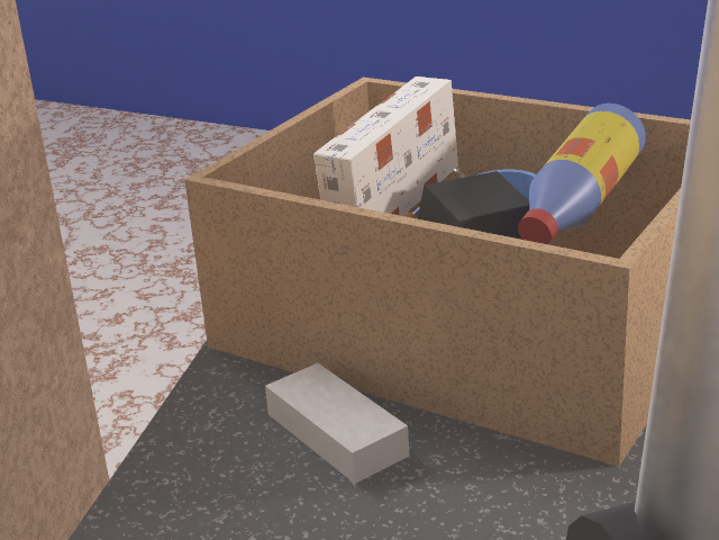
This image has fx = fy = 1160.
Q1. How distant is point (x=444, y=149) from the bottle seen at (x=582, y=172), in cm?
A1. Straight-line distance, the bottle seen at (x=582, y=172) to point (x=444, y=149): 17.2 cm.

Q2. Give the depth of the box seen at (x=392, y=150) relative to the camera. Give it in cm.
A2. Looking through the camera, the box seen at (x=392, y=150) is about 101.6 cm away.

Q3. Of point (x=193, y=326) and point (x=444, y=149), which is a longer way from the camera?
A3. For point (x=193, y=326) versus point (x=444, y=149), the deeper object is point (x=193, y=326).

